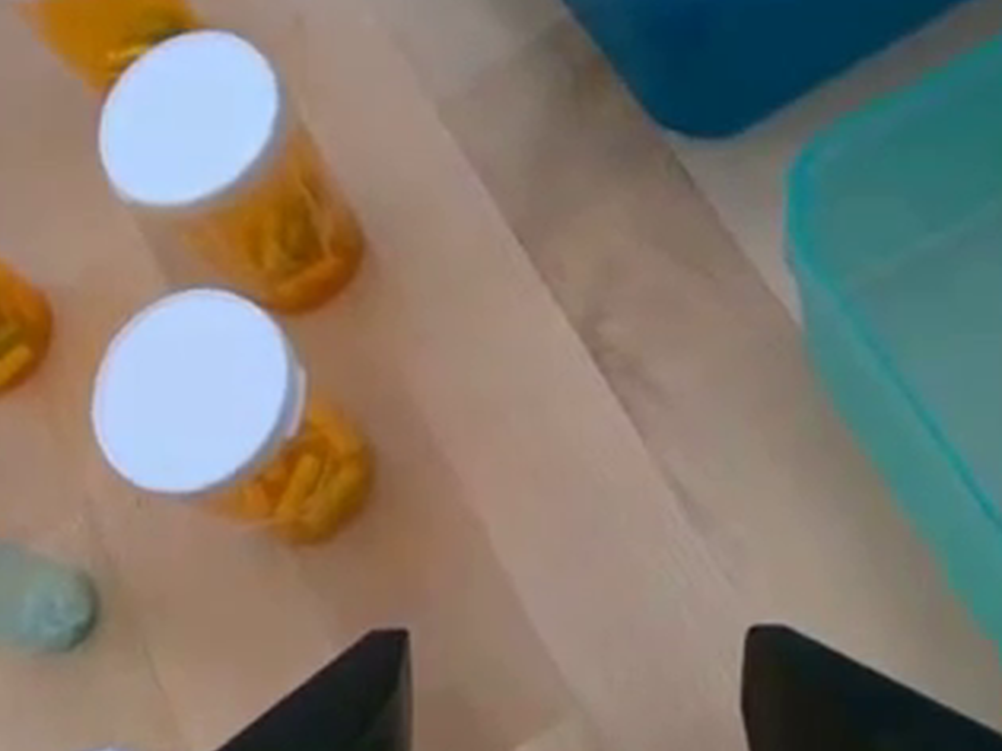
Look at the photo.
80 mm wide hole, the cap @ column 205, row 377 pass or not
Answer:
Yes
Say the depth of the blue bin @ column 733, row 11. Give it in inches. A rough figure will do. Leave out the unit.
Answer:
8
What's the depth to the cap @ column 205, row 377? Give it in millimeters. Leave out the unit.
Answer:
204
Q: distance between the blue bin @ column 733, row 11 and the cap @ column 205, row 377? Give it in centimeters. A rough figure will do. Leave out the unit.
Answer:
13
